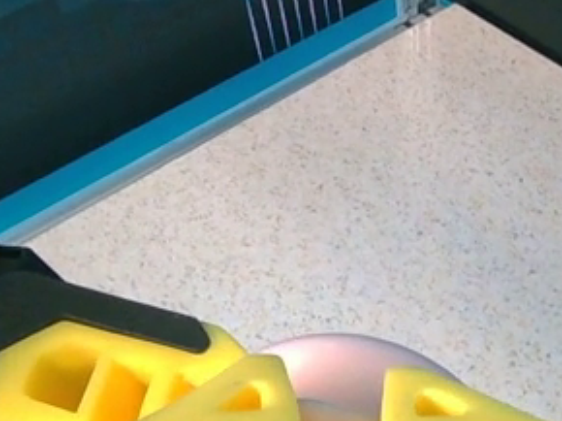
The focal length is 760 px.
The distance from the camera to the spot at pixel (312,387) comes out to 4.1 in.
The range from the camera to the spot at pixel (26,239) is 27.9 in.
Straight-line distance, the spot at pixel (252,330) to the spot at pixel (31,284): 18.7 in.
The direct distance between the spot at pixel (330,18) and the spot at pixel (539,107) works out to 10.6 in.
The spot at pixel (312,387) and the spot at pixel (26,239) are 25.6 in apart.
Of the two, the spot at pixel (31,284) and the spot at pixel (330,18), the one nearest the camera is the spot at pixel (31,284).
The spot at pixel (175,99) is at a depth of 31.5 in.
